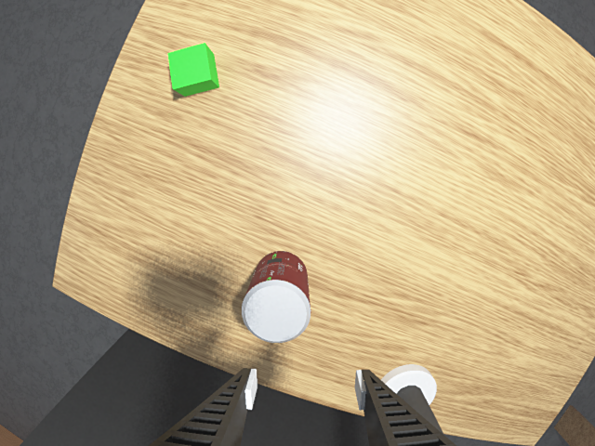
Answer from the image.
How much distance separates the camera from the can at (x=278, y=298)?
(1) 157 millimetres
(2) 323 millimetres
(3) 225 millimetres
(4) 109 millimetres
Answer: 2
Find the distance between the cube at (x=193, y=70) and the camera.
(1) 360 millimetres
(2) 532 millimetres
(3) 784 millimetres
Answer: 1
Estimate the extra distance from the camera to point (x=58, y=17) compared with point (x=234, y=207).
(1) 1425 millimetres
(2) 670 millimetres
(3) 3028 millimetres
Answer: 2
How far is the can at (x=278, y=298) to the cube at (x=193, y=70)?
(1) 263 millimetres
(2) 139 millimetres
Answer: 1
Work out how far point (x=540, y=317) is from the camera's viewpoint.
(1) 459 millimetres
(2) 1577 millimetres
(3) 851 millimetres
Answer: 1
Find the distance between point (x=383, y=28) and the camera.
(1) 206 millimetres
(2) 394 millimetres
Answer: 2
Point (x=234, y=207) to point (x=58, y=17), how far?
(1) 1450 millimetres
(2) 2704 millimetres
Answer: 1
